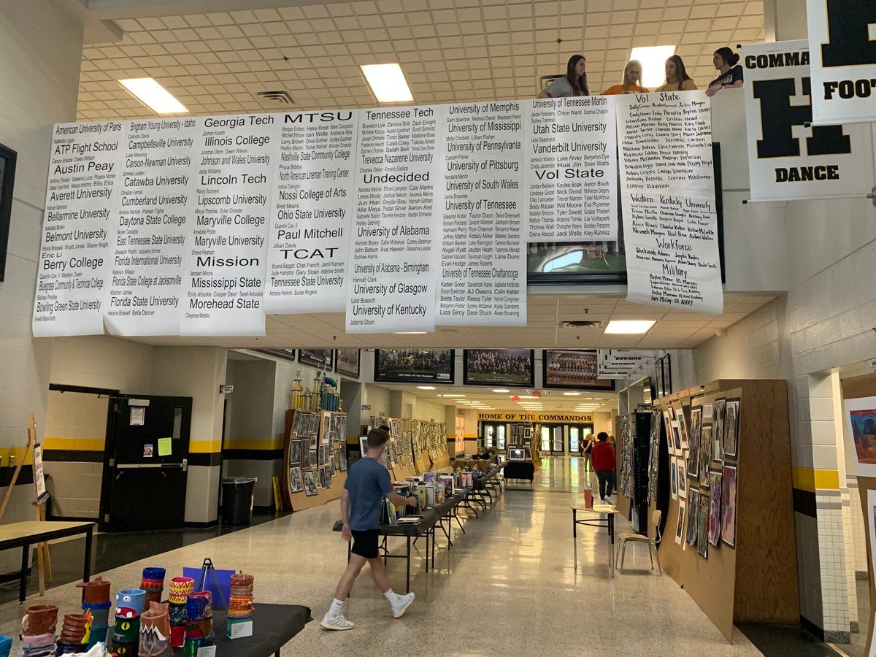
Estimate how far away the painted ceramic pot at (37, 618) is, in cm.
208.6
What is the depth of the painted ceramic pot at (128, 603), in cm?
223.2
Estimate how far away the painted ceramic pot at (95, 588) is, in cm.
234.8
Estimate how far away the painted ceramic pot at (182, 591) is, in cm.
248.6
